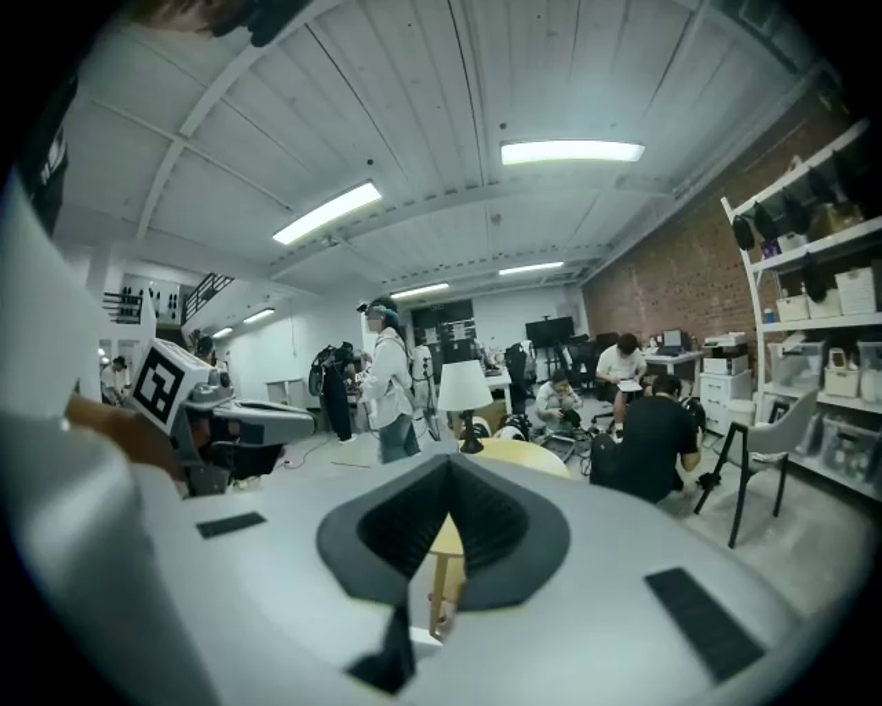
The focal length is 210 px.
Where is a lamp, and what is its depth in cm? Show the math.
Location: (463, 393)
Edges: (439, 402), (480, 408)
Apparent size = sqrt((480 - 439)^2 + (408 - 402)^2) = 41 px
True size: about 15.6 cm
Distance = focal length * true size / apparent size = 210 * 15.6 / 41 = 79.9 cm
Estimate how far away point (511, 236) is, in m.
3.191
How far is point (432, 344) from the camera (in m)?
5.577
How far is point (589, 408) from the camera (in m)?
2.911
